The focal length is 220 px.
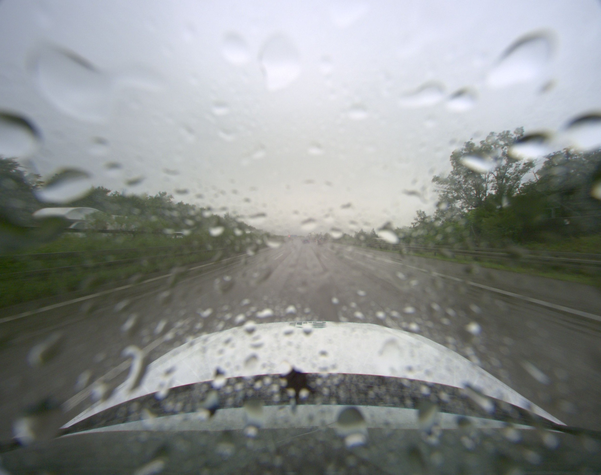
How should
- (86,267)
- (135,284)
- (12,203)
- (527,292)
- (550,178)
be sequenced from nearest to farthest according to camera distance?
(527,292), (86,267), (135,284), (12,203), (550,178)

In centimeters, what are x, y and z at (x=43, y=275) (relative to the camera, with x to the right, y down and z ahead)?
(-703, 105, 605)

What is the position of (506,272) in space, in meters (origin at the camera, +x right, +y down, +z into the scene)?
(8.45, 1.48, 9.43)

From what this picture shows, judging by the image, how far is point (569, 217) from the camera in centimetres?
1036

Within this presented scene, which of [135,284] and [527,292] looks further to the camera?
[135,284]

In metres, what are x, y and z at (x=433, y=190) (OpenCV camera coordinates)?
(23.28, -8.11, 40.55)

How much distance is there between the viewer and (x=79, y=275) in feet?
22.3

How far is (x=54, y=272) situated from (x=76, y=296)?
0.88m

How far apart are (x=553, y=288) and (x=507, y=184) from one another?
39519mm

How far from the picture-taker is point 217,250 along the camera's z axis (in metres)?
17.4

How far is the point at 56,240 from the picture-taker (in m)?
7.16

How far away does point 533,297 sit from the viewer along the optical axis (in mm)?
5596

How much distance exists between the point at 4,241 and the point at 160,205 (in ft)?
135

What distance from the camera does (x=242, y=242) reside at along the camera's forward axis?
2535cm

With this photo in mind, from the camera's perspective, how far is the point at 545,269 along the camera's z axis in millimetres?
9036

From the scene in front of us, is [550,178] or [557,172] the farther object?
[550,178]

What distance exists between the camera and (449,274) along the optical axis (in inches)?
355

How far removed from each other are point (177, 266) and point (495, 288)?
523 inches

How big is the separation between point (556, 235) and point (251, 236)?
2692 cm

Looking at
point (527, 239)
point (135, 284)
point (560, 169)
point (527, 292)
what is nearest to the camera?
point (527, 292)

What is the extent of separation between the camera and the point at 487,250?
11.8m

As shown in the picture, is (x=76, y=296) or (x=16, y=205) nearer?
(x=76, y=296)

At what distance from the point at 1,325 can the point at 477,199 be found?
4483cm
